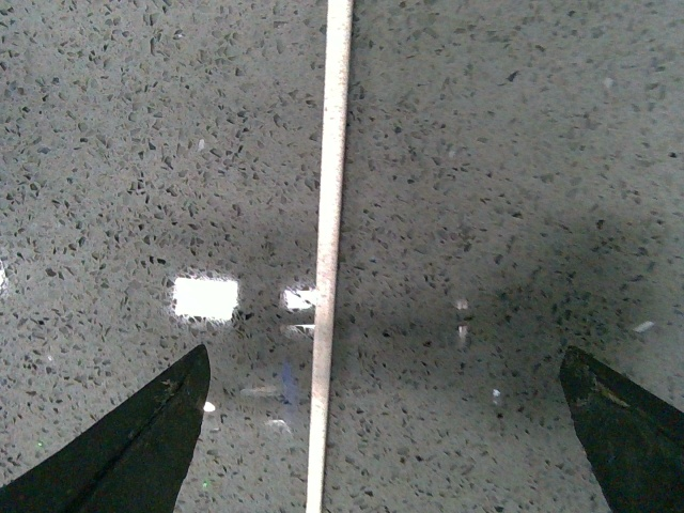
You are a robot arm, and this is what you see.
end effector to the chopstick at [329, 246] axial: 0.040 m.
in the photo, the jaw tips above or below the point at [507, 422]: Above.
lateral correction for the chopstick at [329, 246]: Left.
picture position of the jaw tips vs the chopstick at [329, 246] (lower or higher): Lower.
